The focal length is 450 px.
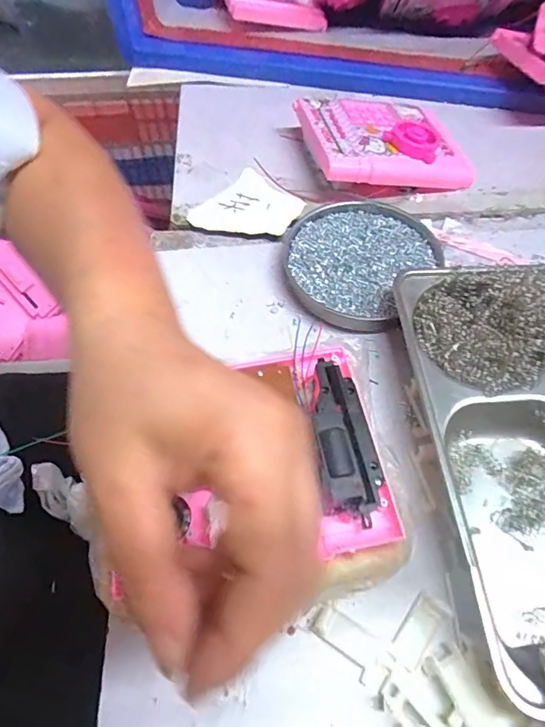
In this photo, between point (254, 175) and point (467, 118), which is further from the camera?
point (467, 118)

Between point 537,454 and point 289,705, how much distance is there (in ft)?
0.730

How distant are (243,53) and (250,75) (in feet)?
0.096

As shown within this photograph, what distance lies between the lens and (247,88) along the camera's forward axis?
0.570m

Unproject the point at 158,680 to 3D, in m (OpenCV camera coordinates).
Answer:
(-0.064, 0.177, 0.257)

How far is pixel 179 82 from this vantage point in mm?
567

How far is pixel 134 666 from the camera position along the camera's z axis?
259 millimetres

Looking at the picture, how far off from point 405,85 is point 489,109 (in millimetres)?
106

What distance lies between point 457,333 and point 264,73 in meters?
0.449

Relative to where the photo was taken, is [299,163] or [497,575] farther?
[299,163]

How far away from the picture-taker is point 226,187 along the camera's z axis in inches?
18.37

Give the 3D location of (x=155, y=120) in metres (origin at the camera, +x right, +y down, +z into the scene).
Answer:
(-0.300, -0.621, 1.145)

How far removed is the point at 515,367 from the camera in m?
0.314

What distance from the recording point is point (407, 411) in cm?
34.2

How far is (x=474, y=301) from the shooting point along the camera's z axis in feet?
1.112

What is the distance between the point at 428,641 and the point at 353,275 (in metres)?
0.278

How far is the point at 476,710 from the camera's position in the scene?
0.235 m

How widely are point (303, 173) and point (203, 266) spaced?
0.495 ft

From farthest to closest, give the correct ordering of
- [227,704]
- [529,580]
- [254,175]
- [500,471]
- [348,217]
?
[254,175]
[348,217]
[500,471]
[529,580]
[227,704]

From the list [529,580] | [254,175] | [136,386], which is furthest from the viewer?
[254,175]

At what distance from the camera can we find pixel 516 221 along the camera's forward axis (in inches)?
17.53

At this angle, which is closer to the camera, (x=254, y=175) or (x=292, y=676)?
(x=292, y=676)

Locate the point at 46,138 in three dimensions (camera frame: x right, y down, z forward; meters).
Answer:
(-0.135, -0.135, 0.270)
